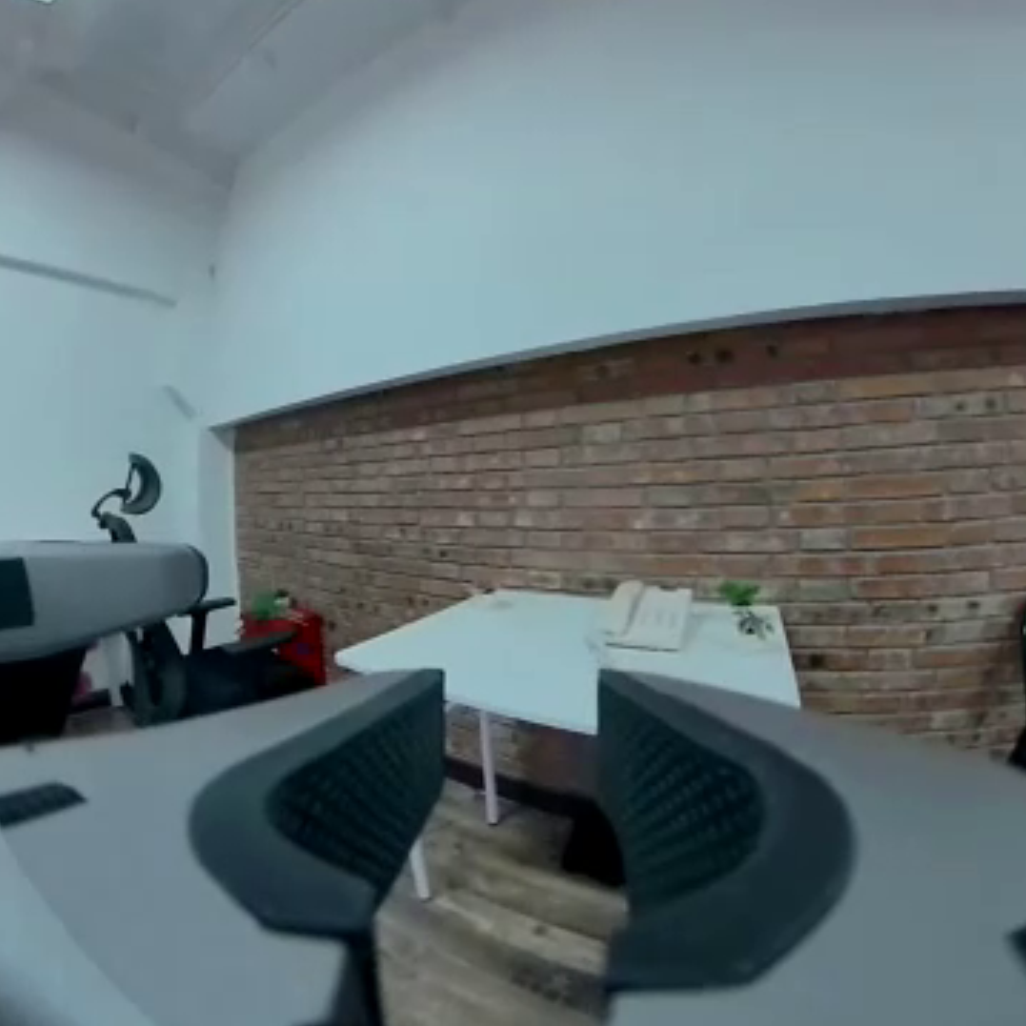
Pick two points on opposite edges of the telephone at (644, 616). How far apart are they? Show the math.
Real size ≈ 15.6 cm
Opposite edges: (605, 610), (684, 623)
Size in pixels = √((684 - 605)² + (623 - 610)²) = 80 px
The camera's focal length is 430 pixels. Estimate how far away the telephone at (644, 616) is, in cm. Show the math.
Depth = focal length × real size / size in pixels = 430 × 15.6 / 80 = 83.8 cm
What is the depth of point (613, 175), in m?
0.999
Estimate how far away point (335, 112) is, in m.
1.661
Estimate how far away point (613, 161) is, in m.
0.999
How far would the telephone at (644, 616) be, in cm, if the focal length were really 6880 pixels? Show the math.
Depth = focal length × real size / size in pixels = 6880 × 15.6 / 80 = 1341.6 cm
